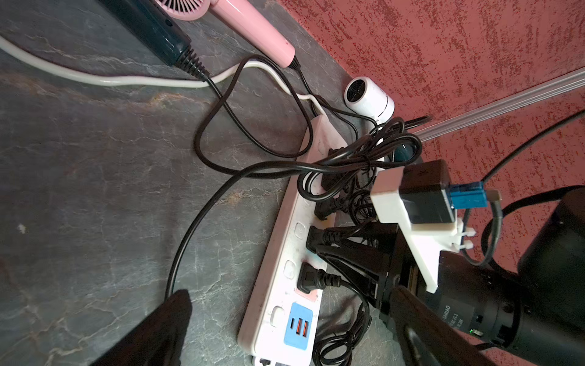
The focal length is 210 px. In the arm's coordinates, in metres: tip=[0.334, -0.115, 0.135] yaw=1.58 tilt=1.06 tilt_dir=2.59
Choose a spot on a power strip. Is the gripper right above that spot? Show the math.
Power strip: pixel (279, 324)
Spot straight below the gripper: (193, 282)
Gap right in the picture ~ 0.074 m
Gap up in the picture ~ -0.036 m
Picture right, in the arm's axes = (cos(yaw), sin(yaw)) = (cos(1.58), sin(1.58)) = (-0.009, 1.000)
Picture up, in the arm's axes = (-sin(yaw), cos(yaw)) = (-1.000, -0.009)
Move = gap right * picture right + gap up * picture up = 0.074 * (-0.009, 1.000) + (-0.036) * (-1.000, -0.009) = (0.035, 0.074) m
Goal = tip + move = (0.334, -0.115) + (0.035, 0.074) = (0.369, -0.041) m
Length of the move = sqrt(0.035**2 + 0.074**2) = 0.082 m
Lined up (within 0.02 m)? 0.082 >= 0.02, so no
